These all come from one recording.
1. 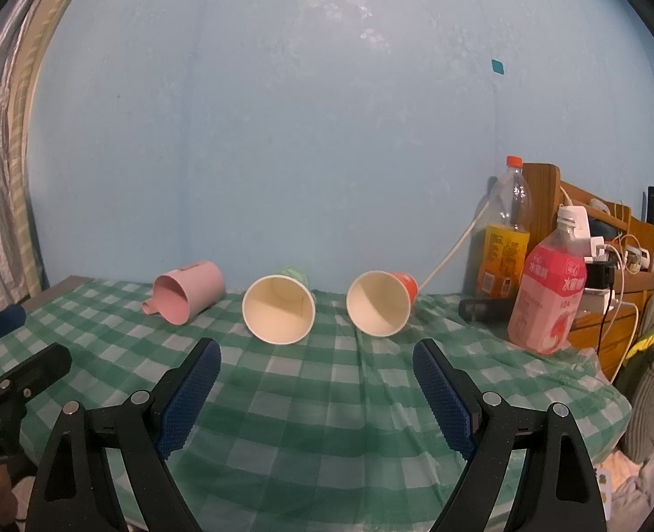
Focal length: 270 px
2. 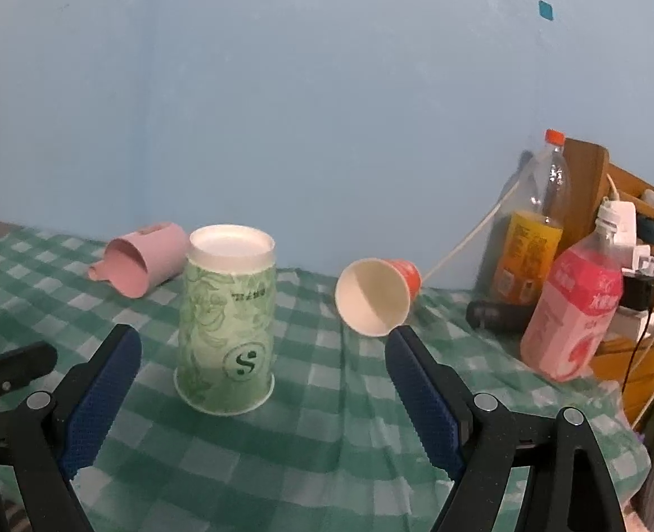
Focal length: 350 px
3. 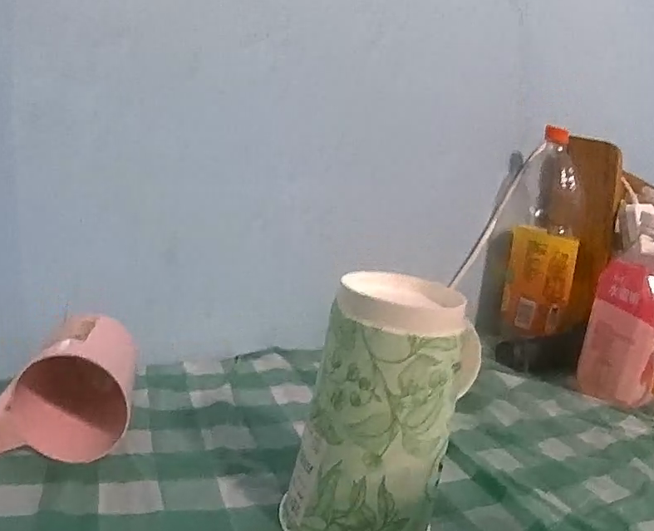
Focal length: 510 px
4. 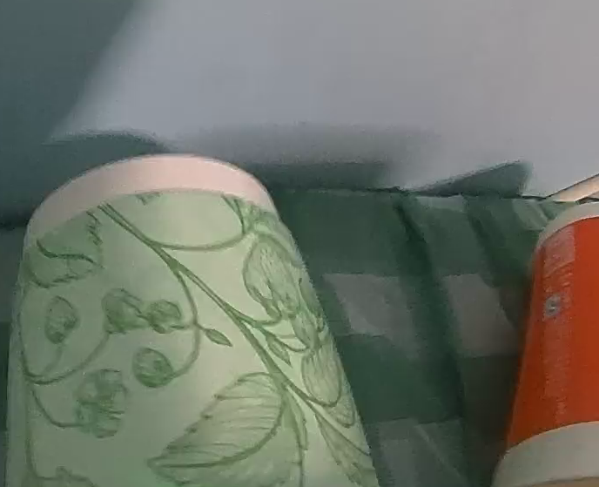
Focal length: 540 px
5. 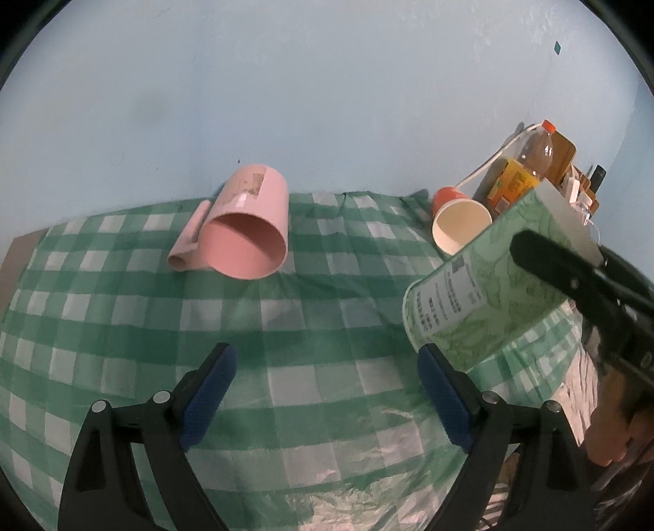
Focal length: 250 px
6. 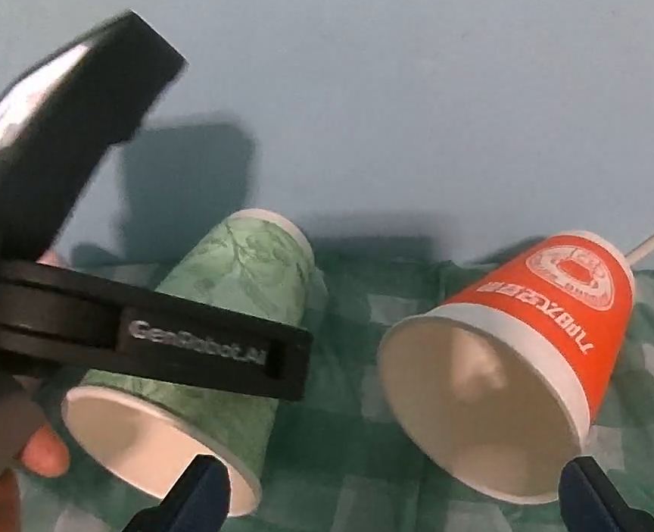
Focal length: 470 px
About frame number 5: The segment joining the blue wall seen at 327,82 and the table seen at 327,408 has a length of 31.9 cm.
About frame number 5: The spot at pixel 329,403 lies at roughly 16.7 cm from the camera.
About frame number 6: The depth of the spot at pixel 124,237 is 31.4 cm.
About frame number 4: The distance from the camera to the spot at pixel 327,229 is 18.1 cm.
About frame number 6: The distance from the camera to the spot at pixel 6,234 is 8.8 cm.
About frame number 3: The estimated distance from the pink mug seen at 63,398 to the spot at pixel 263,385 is 16.4 cm.
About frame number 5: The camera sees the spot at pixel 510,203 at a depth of 39.7 cm.
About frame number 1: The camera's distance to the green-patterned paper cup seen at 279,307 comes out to 36.3 cm.
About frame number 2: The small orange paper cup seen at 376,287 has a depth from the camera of 41.5 cm.
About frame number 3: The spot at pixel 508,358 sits 52.3 cm from the camera.
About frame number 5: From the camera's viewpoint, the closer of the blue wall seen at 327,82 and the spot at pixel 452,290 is the spot at pixel 452,290.
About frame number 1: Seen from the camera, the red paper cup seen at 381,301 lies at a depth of 38.8 cm.
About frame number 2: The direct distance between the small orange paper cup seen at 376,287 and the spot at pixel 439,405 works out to 33.6 cm.
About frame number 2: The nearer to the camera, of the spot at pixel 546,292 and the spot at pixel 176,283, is the spot at pixel 546,292.
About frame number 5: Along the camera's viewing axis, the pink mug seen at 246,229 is 24.9 cm out.
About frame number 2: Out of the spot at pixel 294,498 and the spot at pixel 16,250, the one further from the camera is the spot at pixel 16,250.
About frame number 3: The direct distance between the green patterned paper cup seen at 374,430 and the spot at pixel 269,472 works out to 11.5 cm.
